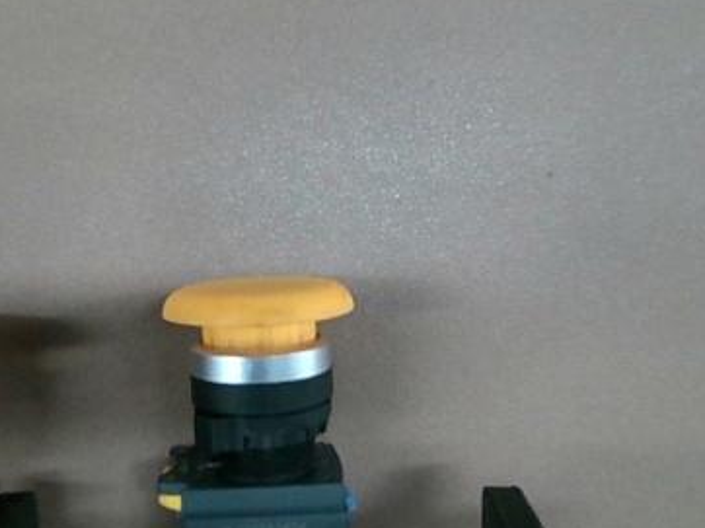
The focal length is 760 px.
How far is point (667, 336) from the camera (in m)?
0.188
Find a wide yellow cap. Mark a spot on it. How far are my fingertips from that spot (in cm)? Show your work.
Where the fingertips would meet: pixel (260, 503), depth ≈ 16.4 cm
Wide yellow cap: pixel (269, 312), depth ≈ 15.9 cm
Ahead = object depth - fingertip depth = 15.9 - 16.4 = -0.5 cm
Right of the fingertips ≈ 0.2 cm
Down from the fingertips ≈ -4.2 cm
Distance = √(ahead² + right² + down²) = √((-0.5)² + 0.2² + (-4.2)²) = 4.2 cm
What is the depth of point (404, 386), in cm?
18.3
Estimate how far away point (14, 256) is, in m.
0.176
